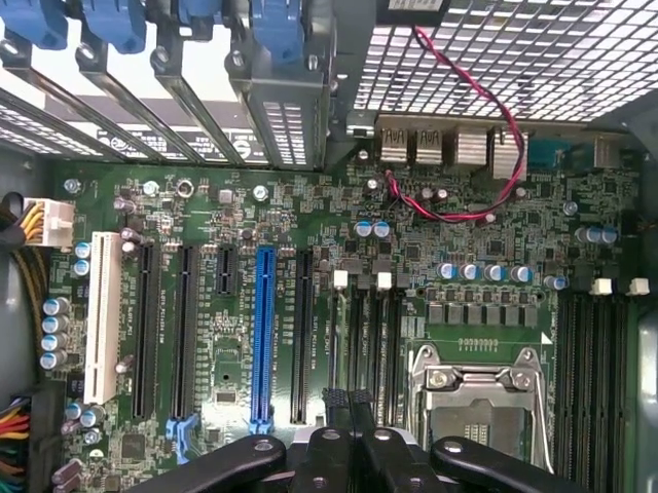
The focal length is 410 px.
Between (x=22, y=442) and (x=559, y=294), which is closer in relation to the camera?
(x=22, y=442)

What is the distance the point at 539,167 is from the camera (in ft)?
0.729

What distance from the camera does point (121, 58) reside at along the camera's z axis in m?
0.110

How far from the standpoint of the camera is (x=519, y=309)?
0.219m

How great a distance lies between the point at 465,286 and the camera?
221 mm

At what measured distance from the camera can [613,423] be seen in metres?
0.220

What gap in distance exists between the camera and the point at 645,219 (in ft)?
0.727

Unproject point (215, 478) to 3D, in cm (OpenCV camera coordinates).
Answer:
(-2.2, 4.4, 7.8)

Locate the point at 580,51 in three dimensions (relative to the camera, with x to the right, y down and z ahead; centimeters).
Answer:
(7.9, -6.3, 12.5)

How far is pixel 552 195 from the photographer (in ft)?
0.736

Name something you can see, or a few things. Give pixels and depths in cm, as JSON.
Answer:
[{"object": "processor socket", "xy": [477, 395], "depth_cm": 21.2}]

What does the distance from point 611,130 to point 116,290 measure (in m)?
0.261

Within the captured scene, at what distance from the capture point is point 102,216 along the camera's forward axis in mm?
215

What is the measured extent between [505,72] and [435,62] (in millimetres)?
27

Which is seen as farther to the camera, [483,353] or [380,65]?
[483,353]

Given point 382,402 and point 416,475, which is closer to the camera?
point 416,475

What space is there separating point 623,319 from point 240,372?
0.212m

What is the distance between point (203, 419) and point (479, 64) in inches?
8.20
